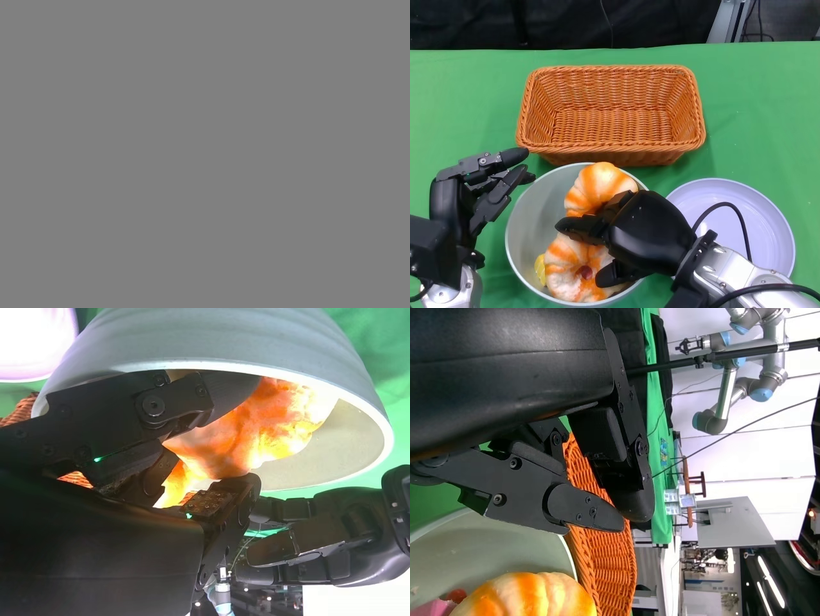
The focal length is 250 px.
depth of pixel (124, 373)
roughly 7.5 cm

Need depth of pixel (345, 452) from the camera.
roughly 17.5 cm

So how far away from us is pixel (319, 563) in this picture?
roughly 23.4 cm

Estimate the distance from the camera to pixel (309, 513).
roughly 25.9 cm

Determine the distance from pixel (26, 371) to pixel (345, 452).
roughly 25.2 cm

Estimate the distance from the camera to pixel (296, 476).
roughly 22.1 cm

